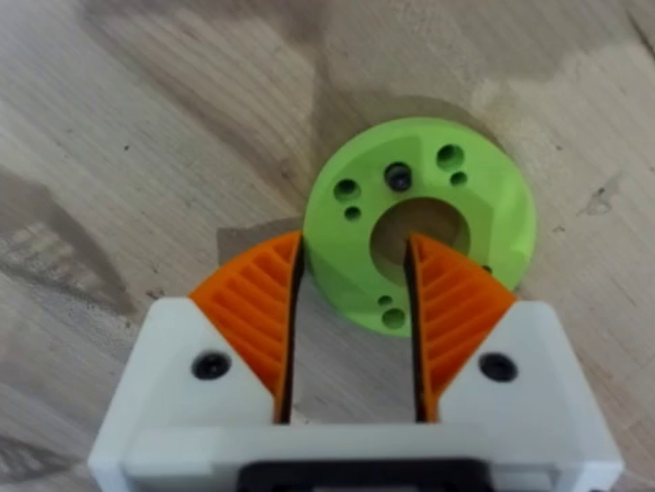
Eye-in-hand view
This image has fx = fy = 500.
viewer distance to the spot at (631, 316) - 22.6 cm.
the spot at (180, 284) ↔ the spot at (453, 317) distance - 13.1 cm.
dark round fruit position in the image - Dark round fruit not found.
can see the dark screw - YES.
